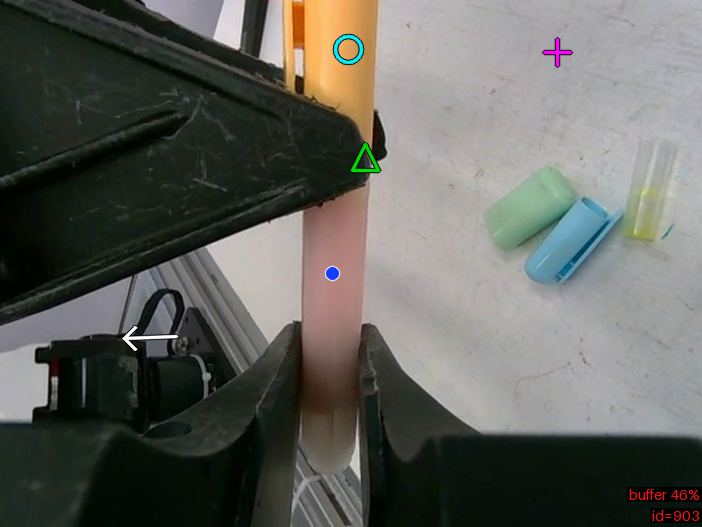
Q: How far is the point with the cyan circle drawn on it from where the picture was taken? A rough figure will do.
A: Around 4 inches.
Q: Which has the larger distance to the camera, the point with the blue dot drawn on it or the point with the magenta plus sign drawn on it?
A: The point with the magenta plus sign drawn on it.
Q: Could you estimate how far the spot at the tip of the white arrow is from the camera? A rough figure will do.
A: Around 17 inches.
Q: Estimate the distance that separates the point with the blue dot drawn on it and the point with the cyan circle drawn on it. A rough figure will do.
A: Around 2 inches.
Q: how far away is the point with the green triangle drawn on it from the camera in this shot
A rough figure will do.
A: Around 4 inches.
